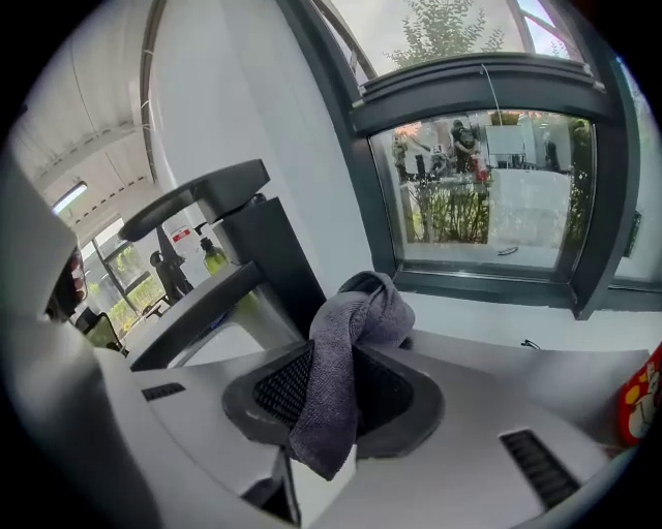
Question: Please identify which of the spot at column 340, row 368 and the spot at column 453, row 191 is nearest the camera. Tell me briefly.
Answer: Pretty sure it's the spot at column 340, row 368.

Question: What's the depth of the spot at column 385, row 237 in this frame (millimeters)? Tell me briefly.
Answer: I'd estimate 549mm.

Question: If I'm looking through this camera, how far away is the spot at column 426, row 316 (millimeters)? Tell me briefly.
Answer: 462mm.

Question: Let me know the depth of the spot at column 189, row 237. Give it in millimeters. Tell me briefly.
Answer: It's roughly 1224mm from the lens.

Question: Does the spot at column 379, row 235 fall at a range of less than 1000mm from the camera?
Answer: yes

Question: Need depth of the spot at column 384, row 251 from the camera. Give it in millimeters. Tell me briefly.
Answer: 558mm or so.

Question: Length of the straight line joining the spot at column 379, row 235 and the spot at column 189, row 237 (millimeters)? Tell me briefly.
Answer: It's about 1764mm.

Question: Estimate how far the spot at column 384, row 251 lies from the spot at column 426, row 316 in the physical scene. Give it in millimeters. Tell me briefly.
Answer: Close to 271mm.

